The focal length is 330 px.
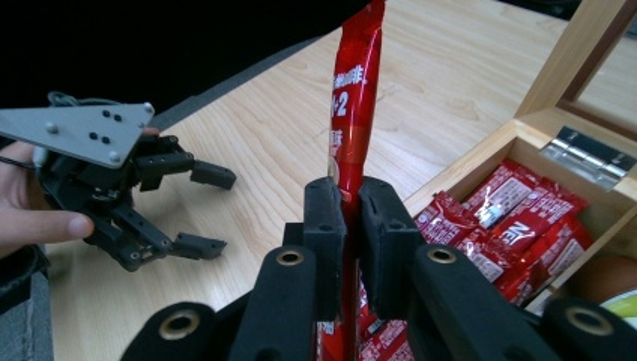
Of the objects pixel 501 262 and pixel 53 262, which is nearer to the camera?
pixel 501 262

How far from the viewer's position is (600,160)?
0.178 m

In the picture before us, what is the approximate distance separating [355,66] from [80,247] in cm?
34.8

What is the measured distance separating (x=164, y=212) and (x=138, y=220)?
0.083 m

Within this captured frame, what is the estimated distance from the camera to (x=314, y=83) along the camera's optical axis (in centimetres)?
39.6

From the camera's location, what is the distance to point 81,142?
202 millimetres

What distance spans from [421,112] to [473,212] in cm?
15.9

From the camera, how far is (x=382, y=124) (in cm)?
33.3

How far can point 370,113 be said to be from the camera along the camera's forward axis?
9.6 centimetres

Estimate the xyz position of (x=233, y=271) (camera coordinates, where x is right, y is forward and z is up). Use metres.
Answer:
(-0.070, 0.269, -0.075)

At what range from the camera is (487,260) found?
0.160 metres

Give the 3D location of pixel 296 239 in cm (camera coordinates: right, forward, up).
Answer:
(-0.6, 8.5, -1.5)

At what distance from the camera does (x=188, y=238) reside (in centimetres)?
25.4

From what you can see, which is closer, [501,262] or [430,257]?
[430,257]

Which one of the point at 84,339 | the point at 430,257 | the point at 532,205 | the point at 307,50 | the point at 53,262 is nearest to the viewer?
the point at 430,257

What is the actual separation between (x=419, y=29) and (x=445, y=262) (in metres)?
0.420

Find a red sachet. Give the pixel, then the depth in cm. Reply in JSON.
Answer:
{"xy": [353, 113], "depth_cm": 9.5}

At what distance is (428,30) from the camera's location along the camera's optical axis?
41.0 centimetres
